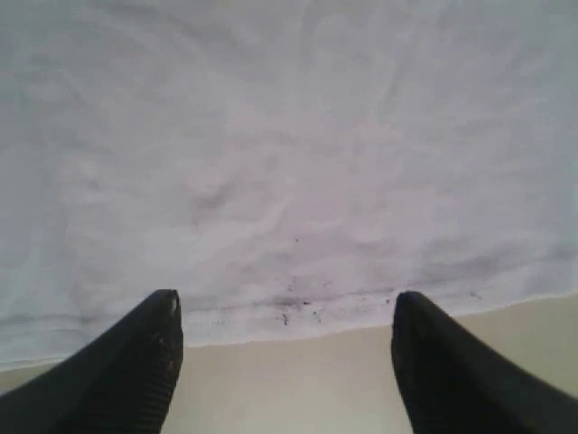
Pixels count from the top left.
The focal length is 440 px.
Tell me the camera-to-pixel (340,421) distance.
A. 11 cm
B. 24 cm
B
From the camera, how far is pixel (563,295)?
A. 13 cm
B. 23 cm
B
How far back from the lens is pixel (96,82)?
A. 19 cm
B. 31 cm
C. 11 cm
A
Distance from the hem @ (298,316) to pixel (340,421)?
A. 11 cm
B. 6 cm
B
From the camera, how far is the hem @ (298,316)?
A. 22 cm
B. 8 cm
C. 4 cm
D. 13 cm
A
